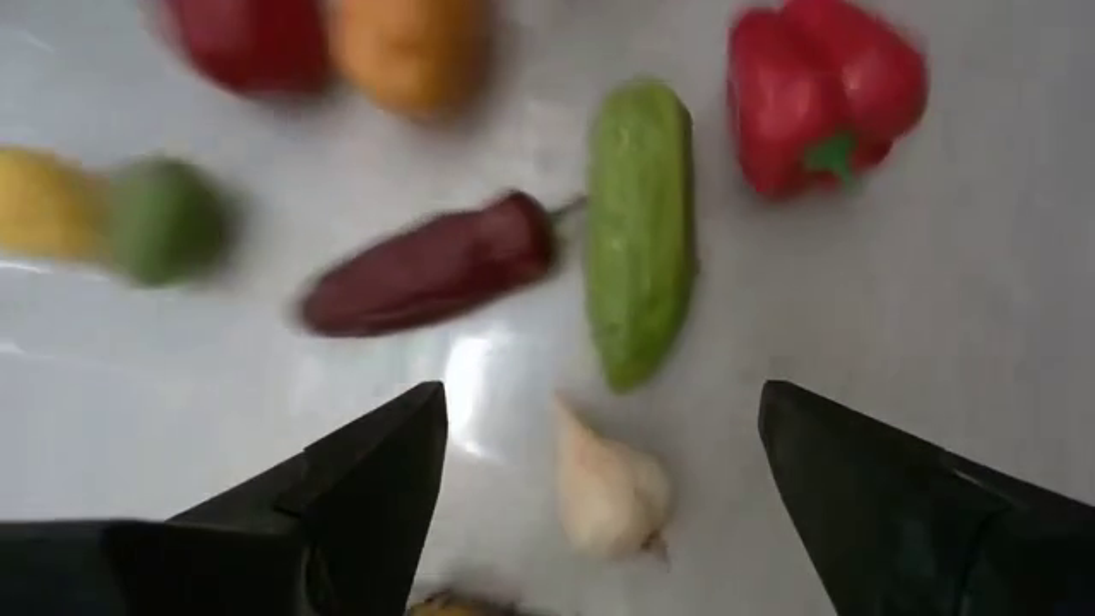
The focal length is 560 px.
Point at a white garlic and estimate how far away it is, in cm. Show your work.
Pixel: (609, 488)
Edge pixels: (556, 477), (669, 477)
Span in pixels = 669 - 556 = 113 px
Actual span ≈ 4.6 cm
Distance from the camera = focal length * actual span / span in pixels = 560 * 4.6 / 113 = 22.8 cm
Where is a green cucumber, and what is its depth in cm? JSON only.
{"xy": [639, 231], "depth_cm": 20.7}
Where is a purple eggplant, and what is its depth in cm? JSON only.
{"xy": [428, 266], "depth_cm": 22.3}
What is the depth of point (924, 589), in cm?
6.6
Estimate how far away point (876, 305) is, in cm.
23.6
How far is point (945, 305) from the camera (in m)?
0.233
